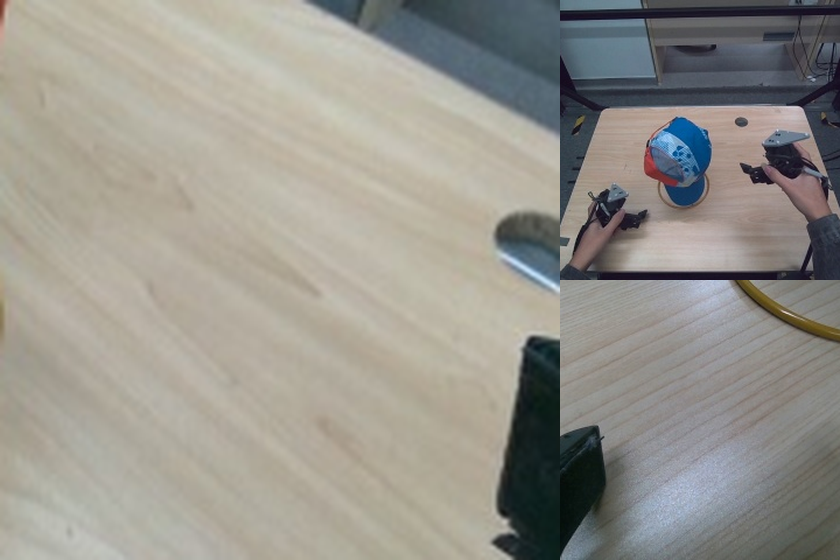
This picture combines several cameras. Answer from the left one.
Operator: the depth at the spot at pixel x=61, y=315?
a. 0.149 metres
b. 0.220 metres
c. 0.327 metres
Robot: c
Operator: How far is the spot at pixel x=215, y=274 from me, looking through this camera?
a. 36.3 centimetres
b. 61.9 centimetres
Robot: a
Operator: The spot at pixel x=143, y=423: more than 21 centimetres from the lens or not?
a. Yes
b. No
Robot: a
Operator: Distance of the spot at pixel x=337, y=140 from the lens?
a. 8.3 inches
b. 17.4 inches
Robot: b
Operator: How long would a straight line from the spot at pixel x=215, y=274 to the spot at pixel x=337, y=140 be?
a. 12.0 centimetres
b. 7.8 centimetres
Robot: a
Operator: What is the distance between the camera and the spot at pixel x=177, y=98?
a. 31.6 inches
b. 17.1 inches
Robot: b
